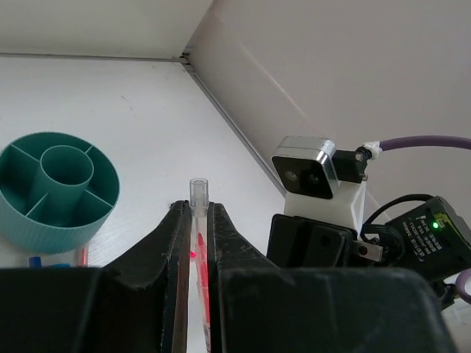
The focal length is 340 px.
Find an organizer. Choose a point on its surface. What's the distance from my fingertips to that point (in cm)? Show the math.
Where the fingertips would meet: pixel (201, 209), depth ≈ 14.9 cm
Organizer: pixel (29, 226), depth ≈ 37.6 cm
Ahead = object depth - fingertip depth = 37.6 - 14.9 = 22.7 cm
Right of the fingertips ≈ -20.2 cm
Down from the fingertips ≈ 4.5 cm
Total distance = sqrt(ahead^2 + right^2 + down^2) = sqrt(22.7^2 + (-20.2)^2 + 4.5^2) = 30.7 cm
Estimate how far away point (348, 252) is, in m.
0.221
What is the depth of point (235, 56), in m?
0.900
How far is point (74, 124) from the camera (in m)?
0.604
